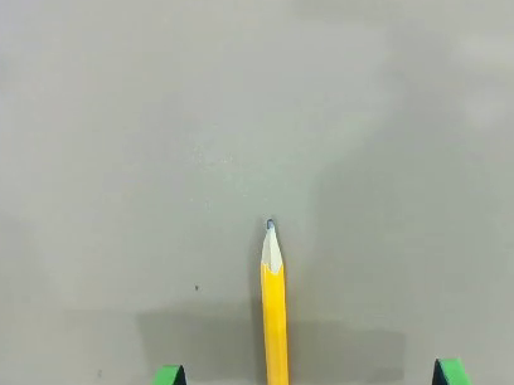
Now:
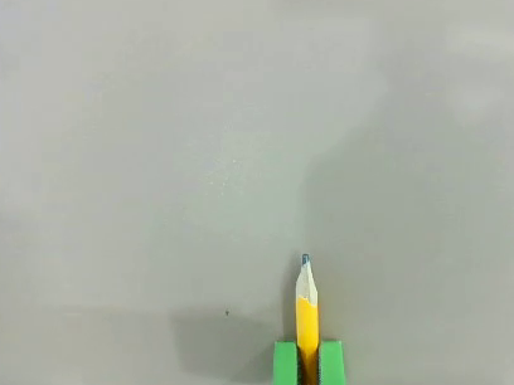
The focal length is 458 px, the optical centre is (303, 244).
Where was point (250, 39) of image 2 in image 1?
[208, 14]
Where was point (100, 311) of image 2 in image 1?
[74, 286]
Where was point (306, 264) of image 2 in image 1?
[271, 230]
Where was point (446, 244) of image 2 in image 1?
[413, 211]
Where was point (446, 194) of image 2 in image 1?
[409, 159]
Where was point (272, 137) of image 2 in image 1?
[232, 107]
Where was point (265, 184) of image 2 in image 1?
[226, 153]
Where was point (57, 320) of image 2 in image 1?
[35, 297]
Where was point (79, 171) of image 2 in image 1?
[54, 148]
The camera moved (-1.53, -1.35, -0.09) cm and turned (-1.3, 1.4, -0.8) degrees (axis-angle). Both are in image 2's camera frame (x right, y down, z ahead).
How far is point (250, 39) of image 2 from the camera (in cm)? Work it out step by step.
Same point in image 1: (208, 14)
Lens distortion: too large to triangulate
Estimated depth ≈ 12.3 cm
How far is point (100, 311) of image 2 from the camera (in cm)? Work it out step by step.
Same point in image 1: (74, 286)
Lens distortion: too large to triangulate
Estimated depth ≈ 15.6 cm
